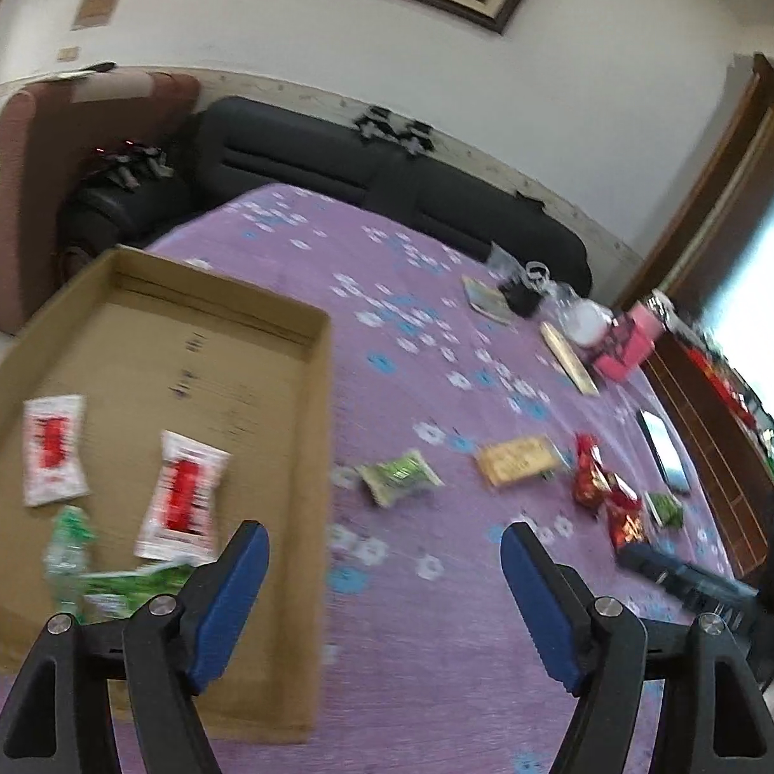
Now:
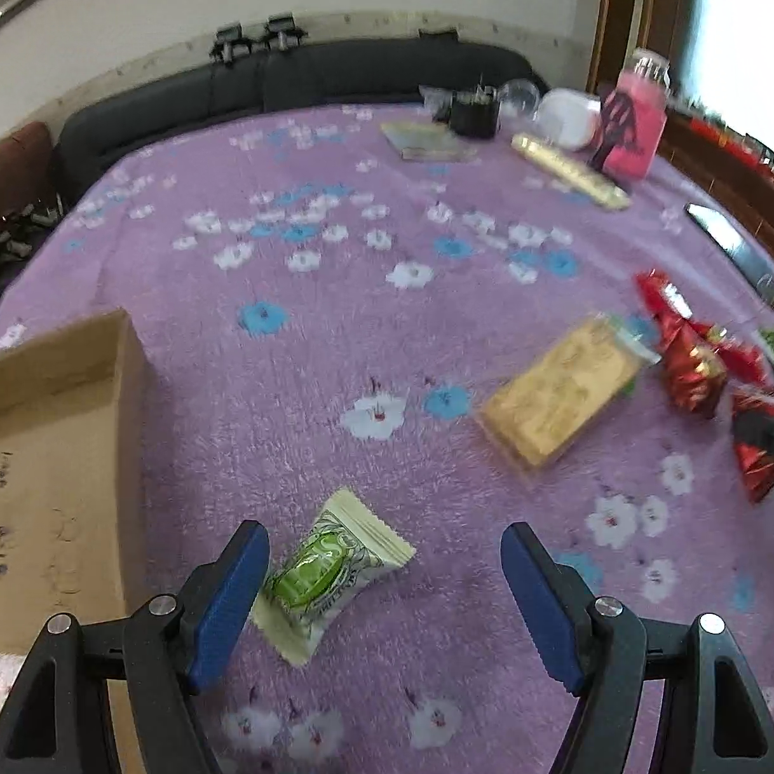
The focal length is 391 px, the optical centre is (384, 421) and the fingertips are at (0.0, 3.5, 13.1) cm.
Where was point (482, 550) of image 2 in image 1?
[464, 504]
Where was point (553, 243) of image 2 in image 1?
[538, 399]
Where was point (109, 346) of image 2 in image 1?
[311, 329]
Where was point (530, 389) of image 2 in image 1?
[502, 451]
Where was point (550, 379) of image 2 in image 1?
[513, 451]
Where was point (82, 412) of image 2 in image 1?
[272, 350]
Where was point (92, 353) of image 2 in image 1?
[293, 324]
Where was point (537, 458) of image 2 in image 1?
[497, 482]
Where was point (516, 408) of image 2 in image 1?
[494, 457]
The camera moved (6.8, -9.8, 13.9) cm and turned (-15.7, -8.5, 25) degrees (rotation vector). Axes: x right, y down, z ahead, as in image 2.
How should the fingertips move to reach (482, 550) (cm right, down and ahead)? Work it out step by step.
Match in image 1: (464, 504)
Lens distortion: small
Without the rotation = (464, 504) rotated by (15.7, 8.5, -25) degrees = (530, 344)
Shift in y = 344 − 550 = -206 px
Pixels from centre = 344 − 421 = -77 px
Depth = (focal length × move down − pixels from centre × move ahead) ÷ shift = (391 × (-9.8) − (-77) × 13.9) ÷ (-206) = (-3831.8 − (-1070.3)) ÷ (-206) = -2761.5 ÷ (-206) = 13.4 cm
Right of the camera ≈ 3.5 cm
Down from the camera ≈ 4.7 cm
Offset = (right, down, depth) − fingertips = (3.5, 4.7, 13.4) − (0.0, 3.5, 13.1) = (3.5, 1.2, 0.3) cm
Between the fingers? maybe
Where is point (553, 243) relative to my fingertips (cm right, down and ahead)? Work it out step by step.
Match in image 1: (538, 399)
Lens distortion: too large to triangulate
Depth by eye ≈ 23.7 cm
Right of the camera ≈ 11.9 cm
Down from the camera ≈ -12.6 cm
Offset = (right, down, depth) − fingertips = (11.9, -12.6, 23.7) − (0.0, 3.5, 13.1) = (11.9, -16.1, 10.6) cm
Between the fingers? no
